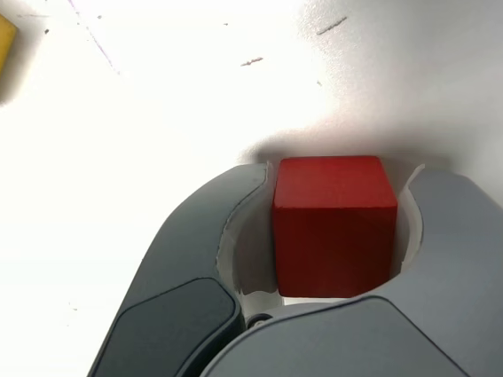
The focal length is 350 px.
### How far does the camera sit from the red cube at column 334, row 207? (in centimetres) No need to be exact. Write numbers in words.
eleven centimetres

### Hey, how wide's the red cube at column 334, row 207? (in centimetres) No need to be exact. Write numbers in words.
four centimetres

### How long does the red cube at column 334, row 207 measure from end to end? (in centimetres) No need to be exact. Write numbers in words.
five centimetres

